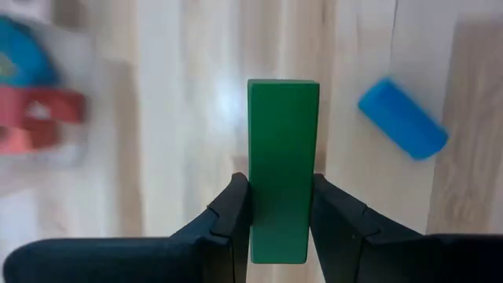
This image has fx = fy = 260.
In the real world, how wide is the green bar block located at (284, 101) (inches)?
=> Close to 0.9 inches.
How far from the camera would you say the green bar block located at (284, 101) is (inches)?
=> 3.4 inches from the camera.
